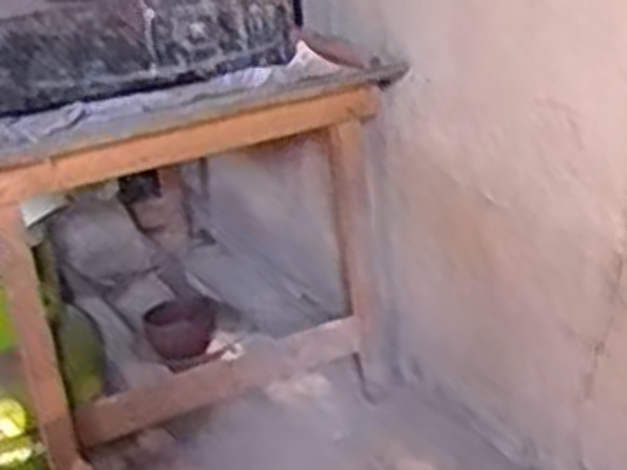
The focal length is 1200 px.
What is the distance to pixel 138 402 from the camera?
1.473 metres

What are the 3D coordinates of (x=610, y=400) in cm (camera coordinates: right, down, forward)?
(30.9, 17.4, 123.1)

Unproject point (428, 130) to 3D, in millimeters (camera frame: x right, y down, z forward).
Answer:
(142, -129, 1467)

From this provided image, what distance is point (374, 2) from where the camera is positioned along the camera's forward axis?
156.3 cm

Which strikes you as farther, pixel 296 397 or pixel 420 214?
pixel 296 397

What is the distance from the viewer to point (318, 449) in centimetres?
168.9

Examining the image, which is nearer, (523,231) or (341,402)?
(523,231)

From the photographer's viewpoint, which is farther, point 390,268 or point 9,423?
point 390,268

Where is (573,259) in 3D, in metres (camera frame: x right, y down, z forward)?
(0.272, 0.026, 1.233)

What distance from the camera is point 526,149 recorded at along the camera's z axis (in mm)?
1250

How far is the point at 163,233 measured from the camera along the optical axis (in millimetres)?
2257

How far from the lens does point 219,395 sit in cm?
151.9

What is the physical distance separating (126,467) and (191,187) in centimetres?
73.2

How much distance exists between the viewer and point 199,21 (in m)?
1.397

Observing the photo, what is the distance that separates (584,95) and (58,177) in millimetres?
567

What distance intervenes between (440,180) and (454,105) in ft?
0.357

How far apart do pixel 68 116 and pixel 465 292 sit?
50.5 cm

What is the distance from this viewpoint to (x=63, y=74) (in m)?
1.325

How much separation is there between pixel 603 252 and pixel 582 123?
0.134 metres

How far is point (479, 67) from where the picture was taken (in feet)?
4.297

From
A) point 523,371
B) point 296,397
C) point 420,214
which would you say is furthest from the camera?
point 296,397

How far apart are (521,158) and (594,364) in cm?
23.2

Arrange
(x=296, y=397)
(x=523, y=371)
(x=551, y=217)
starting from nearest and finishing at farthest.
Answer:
(x=551, y=217) < (x=523, y=371) < (x=296, y=397)
